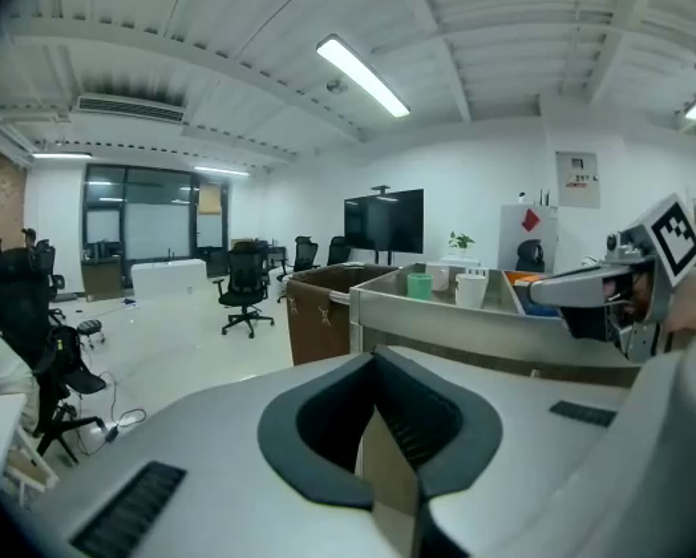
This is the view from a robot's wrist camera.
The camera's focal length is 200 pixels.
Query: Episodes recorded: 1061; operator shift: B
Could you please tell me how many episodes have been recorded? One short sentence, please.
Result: 1061 episodes have been recorded.
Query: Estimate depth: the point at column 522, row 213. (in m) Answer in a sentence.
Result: Along the camera's viewing axis, the point at column 522, row 213 is 1.28 m out.
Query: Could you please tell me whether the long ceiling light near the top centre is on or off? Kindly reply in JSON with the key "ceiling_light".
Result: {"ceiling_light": "on"}
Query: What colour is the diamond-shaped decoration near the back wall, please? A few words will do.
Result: It is red.
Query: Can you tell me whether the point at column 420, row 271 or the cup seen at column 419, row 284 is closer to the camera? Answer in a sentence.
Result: Of the cup seen at column 419, row 284 and the point at column 420, row 271, the one nearer the lens is the cup seen at column 419, row 284.
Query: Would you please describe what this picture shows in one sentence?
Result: A wide-angle view from a robot's gripper shows a bright white office with black swivel chairs, a large screen on a stand, and a metal-sided tray or counter holding a few cups, with another robotic gripper on the right.
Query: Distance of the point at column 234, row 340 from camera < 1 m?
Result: no
